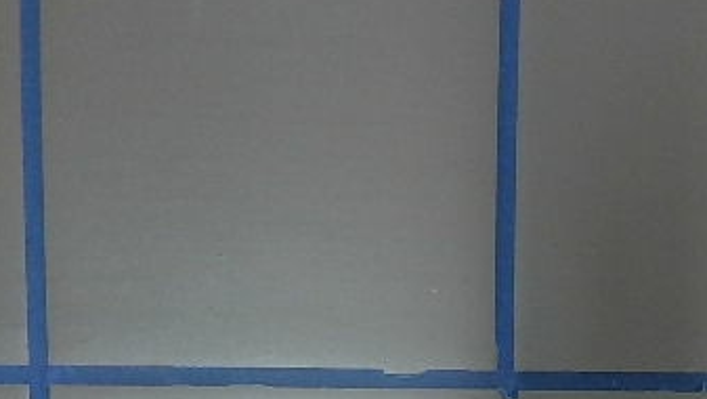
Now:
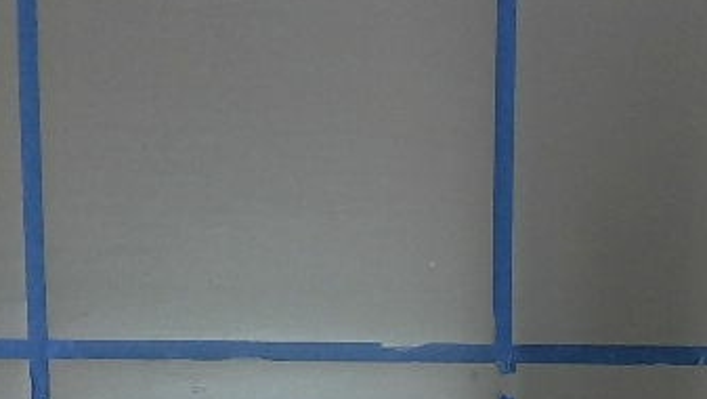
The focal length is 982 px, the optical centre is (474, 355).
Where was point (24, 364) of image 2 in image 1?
[24, 390]
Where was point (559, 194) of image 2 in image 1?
[561, 220]
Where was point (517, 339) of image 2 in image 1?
[519, 365]
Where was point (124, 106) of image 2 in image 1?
[126, 132]
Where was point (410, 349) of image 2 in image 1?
[411, 376]
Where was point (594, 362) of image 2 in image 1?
[597, 389]
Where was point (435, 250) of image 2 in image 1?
[437, 277]
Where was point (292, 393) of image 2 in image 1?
out of view
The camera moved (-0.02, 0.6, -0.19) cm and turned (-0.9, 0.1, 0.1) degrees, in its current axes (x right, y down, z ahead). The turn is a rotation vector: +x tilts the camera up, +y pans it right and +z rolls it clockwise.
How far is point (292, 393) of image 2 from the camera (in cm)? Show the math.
Same point in image 1: out of view, so can't triangulate
Depth by eye ≈ 50.5 cm
